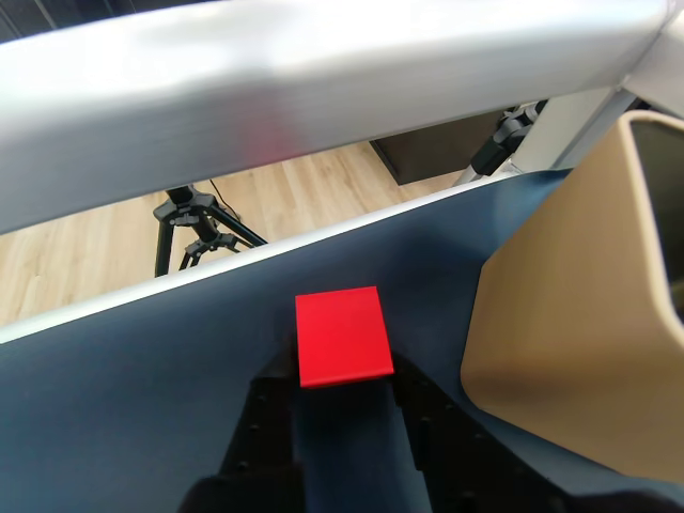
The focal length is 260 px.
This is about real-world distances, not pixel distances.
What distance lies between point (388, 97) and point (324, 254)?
0.248ft

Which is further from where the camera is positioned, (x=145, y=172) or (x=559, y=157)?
(x=559, y=157)

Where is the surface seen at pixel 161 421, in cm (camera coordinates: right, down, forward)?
(-6.9, 6.6, 10.5)

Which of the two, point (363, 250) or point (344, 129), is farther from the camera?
point (363, 250)

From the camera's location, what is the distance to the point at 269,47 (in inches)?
2.64

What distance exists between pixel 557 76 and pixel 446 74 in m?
0.056

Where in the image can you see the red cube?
(343, 333)

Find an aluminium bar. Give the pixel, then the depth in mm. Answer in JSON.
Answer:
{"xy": [320, 86], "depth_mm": 74}

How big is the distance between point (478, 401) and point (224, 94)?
13.8 cm

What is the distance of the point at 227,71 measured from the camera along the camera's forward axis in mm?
65

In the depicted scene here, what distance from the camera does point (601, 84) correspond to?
116 millimetres

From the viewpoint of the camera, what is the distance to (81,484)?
9.6 cm

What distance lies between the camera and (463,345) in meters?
0.119

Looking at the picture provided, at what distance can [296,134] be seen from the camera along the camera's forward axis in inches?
3.33

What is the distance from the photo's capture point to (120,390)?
11.0cm

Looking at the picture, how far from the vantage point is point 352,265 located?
0.134 metres

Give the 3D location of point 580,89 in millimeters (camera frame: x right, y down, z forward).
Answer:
(108, -74, 114)

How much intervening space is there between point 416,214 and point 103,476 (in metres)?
0.178

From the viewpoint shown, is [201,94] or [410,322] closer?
[201,94]

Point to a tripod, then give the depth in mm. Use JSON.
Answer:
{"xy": [192, 224], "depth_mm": 416}
